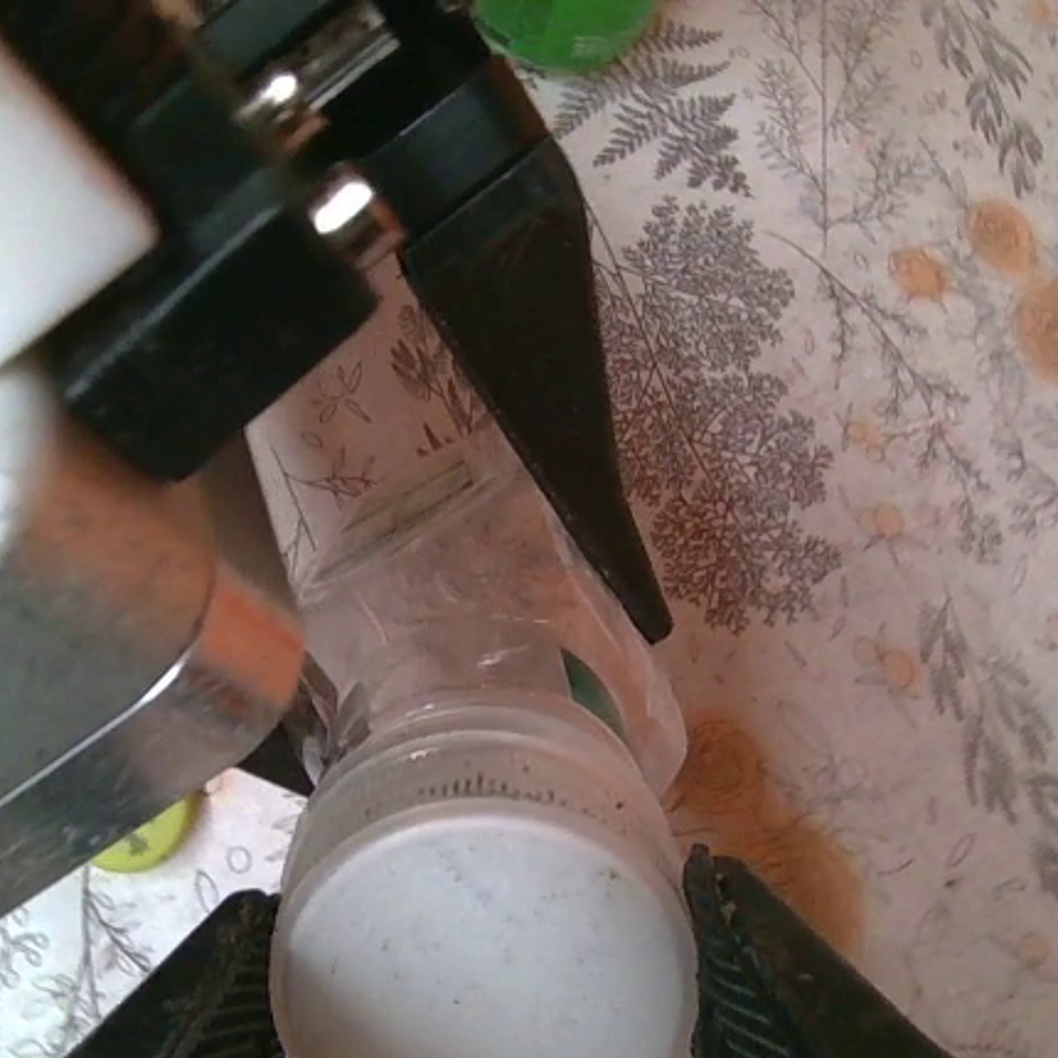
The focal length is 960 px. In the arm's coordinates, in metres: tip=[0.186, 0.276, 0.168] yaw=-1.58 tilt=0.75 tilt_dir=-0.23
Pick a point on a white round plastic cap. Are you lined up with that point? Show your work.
White round plastic cap: at (485, 960)
Going straight down, the gripper lands at: (478, 920)
Gap right in the picture ~ -0.002 m
Gap up in the picture ~ -0.002 m
Picture right, in the arm's axes = (cos(yaw), sin(yaw)) = (cos(-1.58), sin(-1.58)) = (-0.009, -1.000)
Picture up, in the arm's axes = (-sin(yaw), cos(yaw)) = (1.000, -0.009)
Move = gap right * picture right + gap up * picture up = -0.002 * (-0.009, -1.000) + (-0.002) * (1.000, -0.009) = (-0.002, 0.002) m
Goal = tip + move = (0.186, 0.276) + (-0.002, 0.002) = (0.184, 0.278) m
Length of the move = sqrt((-0.002)**2 + 0.002**2) = 0.003 m
Lined up (within 0.02 m)? 0.003 < 0.02, so yes
